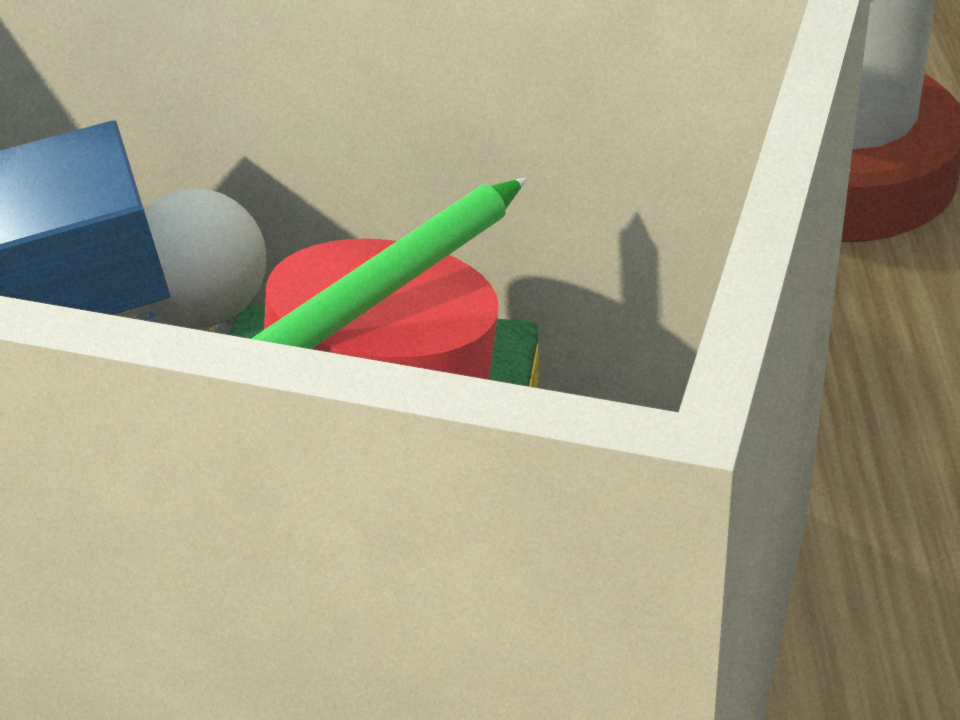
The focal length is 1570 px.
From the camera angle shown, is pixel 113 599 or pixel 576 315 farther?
pixel 576 315

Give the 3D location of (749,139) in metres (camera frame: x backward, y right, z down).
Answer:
(-0.438, 0.075, -0.061)

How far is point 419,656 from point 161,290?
0.536ft

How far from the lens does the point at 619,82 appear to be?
0.439m

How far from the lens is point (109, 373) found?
0.289 m

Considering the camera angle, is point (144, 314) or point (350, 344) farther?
point (144, 314)

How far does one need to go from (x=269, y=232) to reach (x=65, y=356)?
231 mm

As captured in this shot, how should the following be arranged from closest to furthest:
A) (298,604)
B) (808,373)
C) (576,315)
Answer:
(298,604)
(808,373)
(576,315)

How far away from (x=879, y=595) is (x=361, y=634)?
0.250 metres

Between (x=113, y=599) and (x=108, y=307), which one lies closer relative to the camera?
(x=113, y=599)

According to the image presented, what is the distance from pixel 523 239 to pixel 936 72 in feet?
1.137

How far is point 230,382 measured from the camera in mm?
281

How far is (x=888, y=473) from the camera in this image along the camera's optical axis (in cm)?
55.5

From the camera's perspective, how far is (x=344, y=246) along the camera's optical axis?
43.0cm

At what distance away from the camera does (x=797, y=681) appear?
491 millimetres

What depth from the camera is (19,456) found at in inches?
12.41

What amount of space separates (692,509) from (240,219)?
24.4cm

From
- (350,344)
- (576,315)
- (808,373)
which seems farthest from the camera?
(576,315)

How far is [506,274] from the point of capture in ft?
1.634

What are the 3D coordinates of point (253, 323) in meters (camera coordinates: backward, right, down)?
(-0.484, -0.070, -0.011)

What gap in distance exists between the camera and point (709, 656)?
11.43 inches

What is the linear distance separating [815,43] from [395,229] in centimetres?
18.0

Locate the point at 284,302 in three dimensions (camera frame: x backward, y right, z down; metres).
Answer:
(-0.402, -0.050, -0.015)
